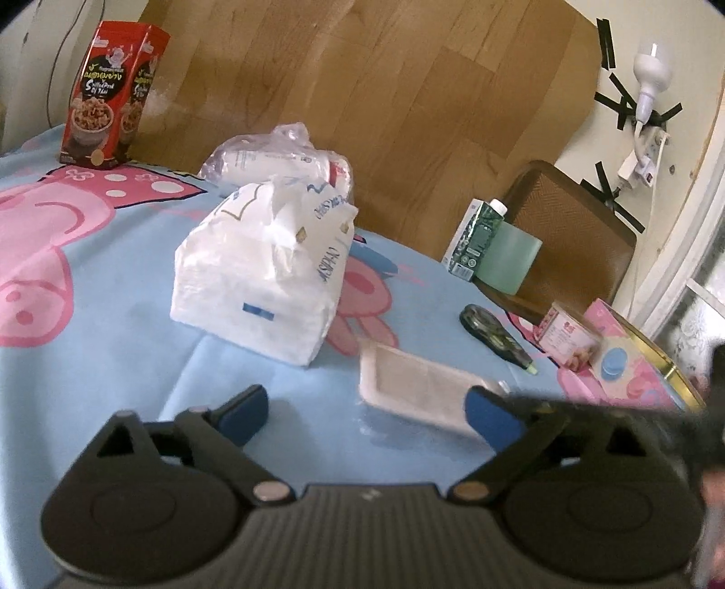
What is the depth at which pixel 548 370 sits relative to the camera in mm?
319

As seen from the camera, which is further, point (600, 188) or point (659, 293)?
point (659, 293)

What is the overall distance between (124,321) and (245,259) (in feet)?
0.251

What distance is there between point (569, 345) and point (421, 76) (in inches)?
16.49

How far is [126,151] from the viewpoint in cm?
31.8

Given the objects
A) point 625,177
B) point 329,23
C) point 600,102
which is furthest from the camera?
point 625,177

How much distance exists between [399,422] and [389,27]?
50.4cm

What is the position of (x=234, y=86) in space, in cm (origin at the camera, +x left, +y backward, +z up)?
(20.4, -39.1, 33.5)

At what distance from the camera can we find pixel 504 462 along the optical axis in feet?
0.226

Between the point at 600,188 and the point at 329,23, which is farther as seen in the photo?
the point at 600,188

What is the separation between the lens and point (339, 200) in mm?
263

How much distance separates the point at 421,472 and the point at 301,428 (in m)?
0.062

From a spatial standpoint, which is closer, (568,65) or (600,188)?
(568,65)

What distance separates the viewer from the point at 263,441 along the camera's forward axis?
0.131 metres

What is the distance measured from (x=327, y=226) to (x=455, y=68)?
0.374m

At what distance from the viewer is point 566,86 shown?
39.0 centimetres

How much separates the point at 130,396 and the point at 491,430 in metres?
0.148

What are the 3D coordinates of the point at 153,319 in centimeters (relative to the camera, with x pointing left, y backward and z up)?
(11.7, -15.5, -0.4)

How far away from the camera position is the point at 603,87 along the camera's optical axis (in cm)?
40.0

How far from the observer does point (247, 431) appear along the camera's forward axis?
0.117 m

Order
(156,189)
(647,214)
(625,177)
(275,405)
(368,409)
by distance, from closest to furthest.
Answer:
(275,405) → (368,409) → (156,189) → (625,177) → (647,214)

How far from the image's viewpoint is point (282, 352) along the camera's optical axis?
0.566 feet

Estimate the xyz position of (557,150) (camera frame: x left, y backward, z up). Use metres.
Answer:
(-0.314, -0.463, 0.273)
